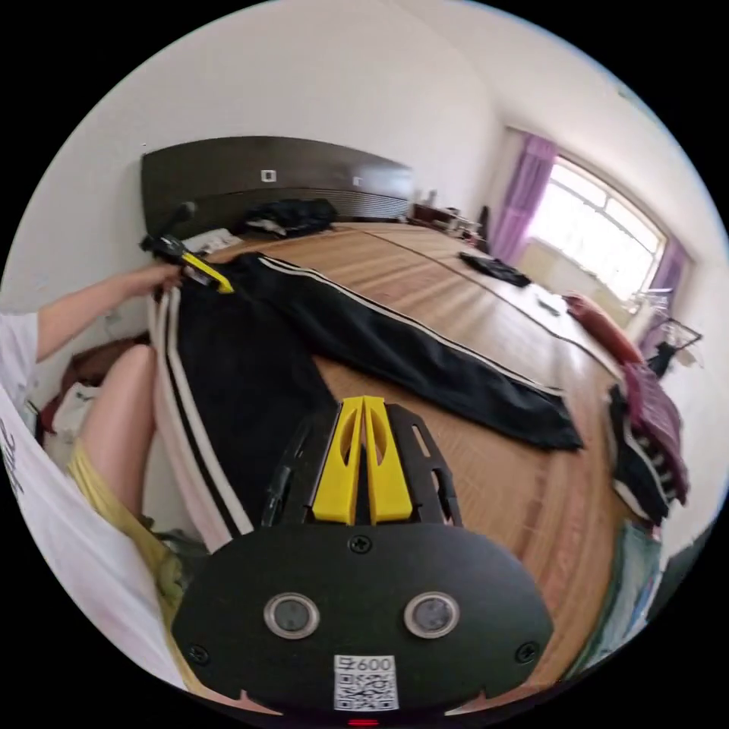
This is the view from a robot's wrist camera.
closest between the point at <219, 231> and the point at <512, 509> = point at <512, 509>
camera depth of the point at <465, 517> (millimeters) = 249
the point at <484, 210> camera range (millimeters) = 2898
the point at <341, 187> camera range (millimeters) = 1327
